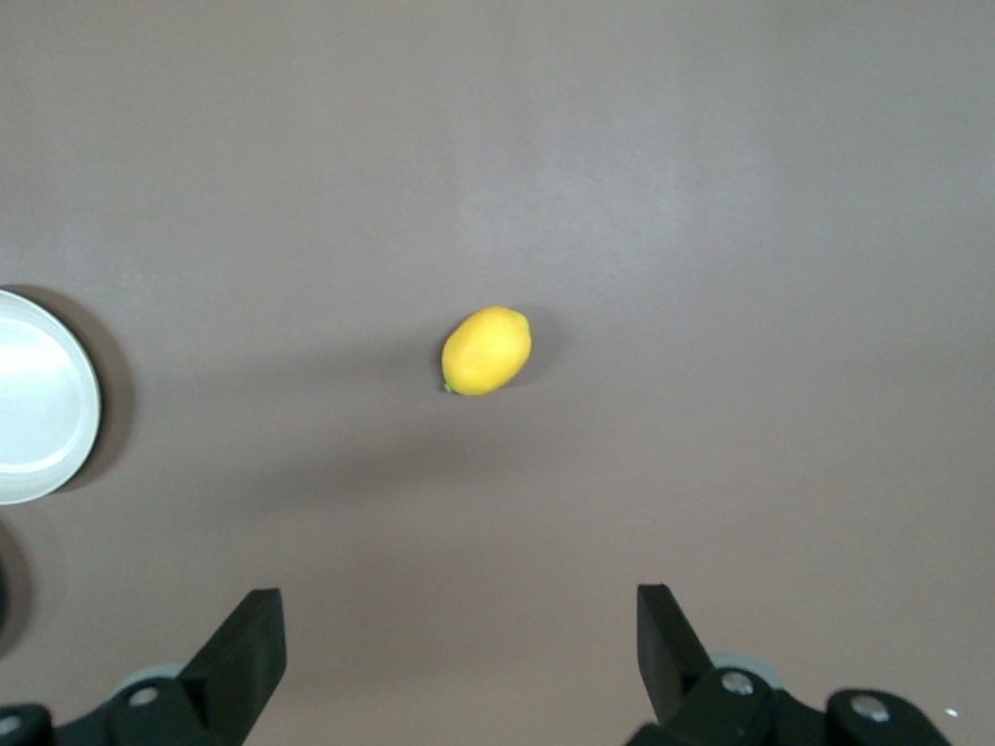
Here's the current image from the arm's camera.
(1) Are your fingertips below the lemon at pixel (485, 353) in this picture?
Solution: yes
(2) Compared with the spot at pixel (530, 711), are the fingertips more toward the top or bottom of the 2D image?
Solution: top
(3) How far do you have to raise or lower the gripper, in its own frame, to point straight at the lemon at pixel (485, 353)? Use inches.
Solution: 1.5 up
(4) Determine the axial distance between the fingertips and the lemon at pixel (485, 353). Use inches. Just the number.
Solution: 13.5
